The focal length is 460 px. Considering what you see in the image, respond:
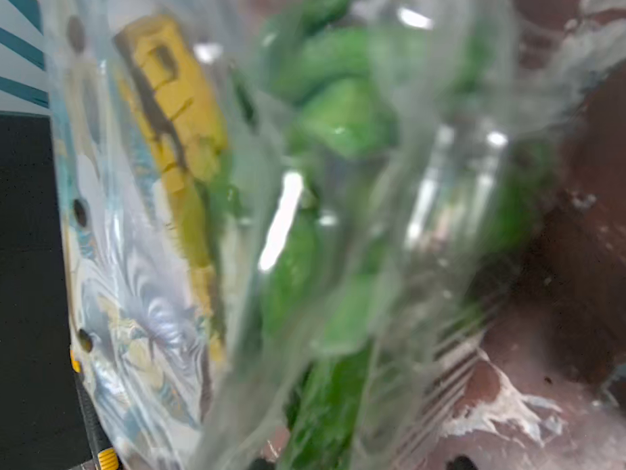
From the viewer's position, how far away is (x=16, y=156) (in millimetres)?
445

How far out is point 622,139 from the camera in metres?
0.090

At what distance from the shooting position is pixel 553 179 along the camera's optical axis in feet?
0.337

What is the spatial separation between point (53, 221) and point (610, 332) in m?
0.487

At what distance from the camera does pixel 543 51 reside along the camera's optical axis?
0.101m

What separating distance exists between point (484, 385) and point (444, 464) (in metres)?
0.032

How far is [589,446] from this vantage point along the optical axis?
103 mm

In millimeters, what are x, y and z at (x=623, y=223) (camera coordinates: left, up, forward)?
(-67, 2, 92)

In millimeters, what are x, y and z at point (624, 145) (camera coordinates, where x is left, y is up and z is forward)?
(-66, 18, 90)

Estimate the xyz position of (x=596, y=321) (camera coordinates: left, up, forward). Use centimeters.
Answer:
(-6.5, -1.8, 9.9)

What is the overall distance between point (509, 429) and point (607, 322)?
0.040 metres

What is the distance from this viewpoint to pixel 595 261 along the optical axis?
97 millimetres

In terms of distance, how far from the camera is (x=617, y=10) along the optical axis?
88 millimetres

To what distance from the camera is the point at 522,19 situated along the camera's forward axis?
104mm

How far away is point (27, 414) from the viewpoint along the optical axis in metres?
0.458
